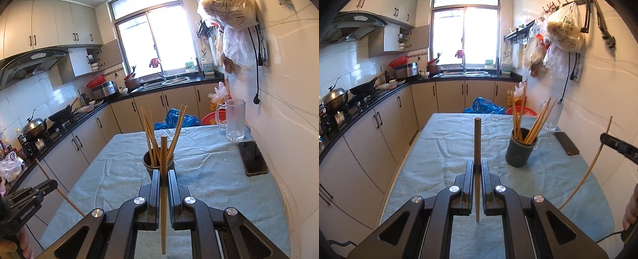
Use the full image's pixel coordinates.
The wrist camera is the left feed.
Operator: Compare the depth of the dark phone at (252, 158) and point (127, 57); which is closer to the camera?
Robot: The dark phone at (252, 158)
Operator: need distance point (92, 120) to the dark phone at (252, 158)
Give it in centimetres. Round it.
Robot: 145 cm
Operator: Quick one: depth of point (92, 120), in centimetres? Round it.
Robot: 134 cm
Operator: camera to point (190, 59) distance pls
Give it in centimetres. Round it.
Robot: 178 cm
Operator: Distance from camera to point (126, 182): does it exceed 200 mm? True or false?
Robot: True
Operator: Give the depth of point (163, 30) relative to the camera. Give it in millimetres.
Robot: 1642 mm
